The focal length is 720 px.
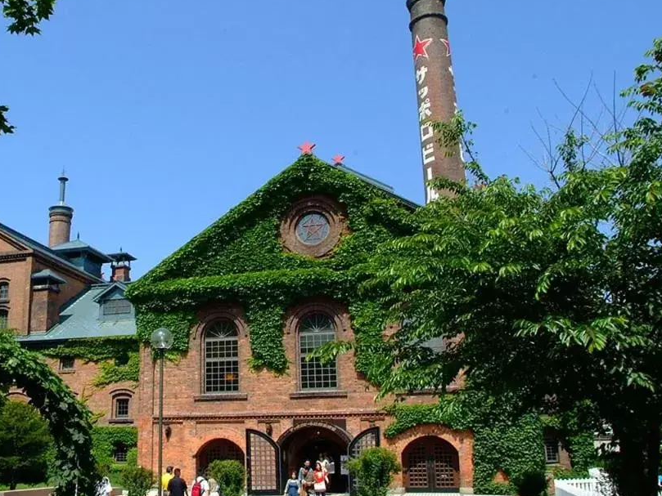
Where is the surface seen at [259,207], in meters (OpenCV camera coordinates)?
(-2.96, -1.65, 29.54)

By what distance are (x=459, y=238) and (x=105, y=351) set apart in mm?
29136

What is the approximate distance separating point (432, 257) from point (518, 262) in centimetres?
116

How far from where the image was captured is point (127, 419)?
33.0m

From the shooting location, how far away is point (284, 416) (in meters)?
27.3

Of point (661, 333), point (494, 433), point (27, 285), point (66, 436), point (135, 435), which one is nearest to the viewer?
point (661, 333)

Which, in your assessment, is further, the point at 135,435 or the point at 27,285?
the point at 27,285

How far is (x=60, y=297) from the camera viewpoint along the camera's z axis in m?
40.4

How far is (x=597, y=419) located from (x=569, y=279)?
239cm

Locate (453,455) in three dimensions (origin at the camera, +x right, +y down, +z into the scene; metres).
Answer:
(4.45, 7.59, 26.41)

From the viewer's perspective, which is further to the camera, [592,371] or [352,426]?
[352,426]

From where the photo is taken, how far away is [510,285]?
898 cm

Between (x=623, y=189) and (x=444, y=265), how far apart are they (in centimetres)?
261

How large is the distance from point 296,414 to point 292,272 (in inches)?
216

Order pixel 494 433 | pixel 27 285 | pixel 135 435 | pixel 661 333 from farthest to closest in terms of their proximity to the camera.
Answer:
pixel 27 285, pixel 135 435, pixel 494 433, pixel 661 333

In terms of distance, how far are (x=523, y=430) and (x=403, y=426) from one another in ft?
13.6

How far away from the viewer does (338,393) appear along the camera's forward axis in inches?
1069

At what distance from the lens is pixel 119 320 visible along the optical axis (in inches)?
1463

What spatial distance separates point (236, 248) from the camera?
29.5 meters

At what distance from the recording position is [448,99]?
42288 mm

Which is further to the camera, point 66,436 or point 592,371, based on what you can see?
point 66,436

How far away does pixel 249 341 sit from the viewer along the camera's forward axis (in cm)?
2821

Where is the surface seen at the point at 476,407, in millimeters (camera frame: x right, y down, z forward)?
(2326, 2568, 11675)
